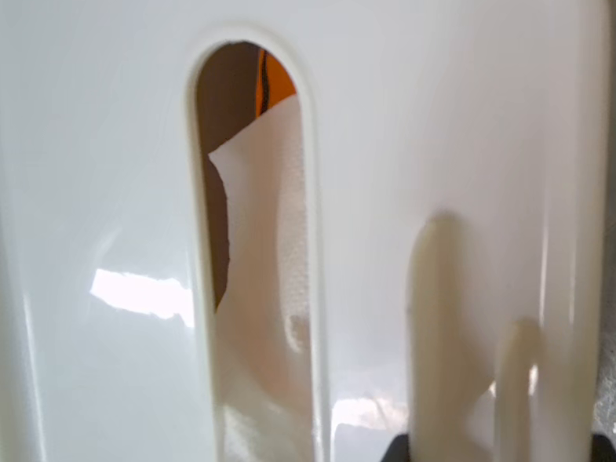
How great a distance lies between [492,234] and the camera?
0.281ft

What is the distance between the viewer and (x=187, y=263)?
0.434ft

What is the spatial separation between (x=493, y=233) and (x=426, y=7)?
37mm

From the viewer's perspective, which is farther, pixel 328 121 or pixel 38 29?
pixel 38 29

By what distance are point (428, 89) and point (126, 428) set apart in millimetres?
110

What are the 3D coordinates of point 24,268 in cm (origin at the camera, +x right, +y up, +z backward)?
(-5.9, -0.6, -14.9)

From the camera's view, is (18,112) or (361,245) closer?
(361,245)

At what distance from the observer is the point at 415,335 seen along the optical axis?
9.2 cm

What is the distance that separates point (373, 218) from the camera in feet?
0.32

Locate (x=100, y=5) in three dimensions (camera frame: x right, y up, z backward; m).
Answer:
(-0.038, 0.041, -0.117)

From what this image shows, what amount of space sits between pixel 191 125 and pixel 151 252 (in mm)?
30

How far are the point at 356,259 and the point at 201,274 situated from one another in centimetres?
4.4

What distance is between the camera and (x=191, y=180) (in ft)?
0.41

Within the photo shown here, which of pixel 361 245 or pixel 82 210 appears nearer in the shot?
pixel 361 245

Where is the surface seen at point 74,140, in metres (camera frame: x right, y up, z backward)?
(-0.045, 0.019, -0.132)

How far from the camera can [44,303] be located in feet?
0.49

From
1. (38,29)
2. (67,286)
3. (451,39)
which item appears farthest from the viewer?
(67,286)

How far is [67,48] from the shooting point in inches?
4.91

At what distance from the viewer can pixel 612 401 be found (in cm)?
19.4

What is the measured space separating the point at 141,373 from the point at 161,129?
0.185ft

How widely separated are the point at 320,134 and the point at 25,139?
71mm

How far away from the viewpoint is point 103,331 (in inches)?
5.78

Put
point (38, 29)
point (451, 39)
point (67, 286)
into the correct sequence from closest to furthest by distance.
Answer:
point (451, 39) < point (38, 29) < point (67, 286)
